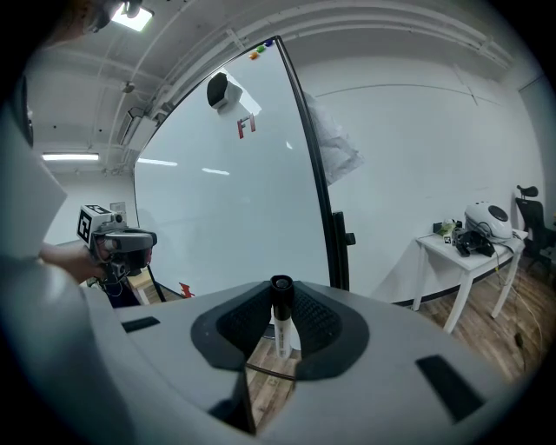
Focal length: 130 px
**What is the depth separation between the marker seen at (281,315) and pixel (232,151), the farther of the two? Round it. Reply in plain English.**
My estimate is 20 cm.

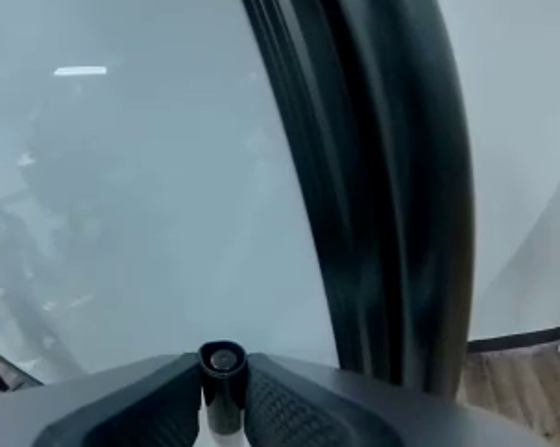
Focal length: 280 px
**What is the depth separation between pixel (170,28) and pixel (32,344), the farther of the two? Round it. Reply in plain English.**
My estimate is 14 cm.

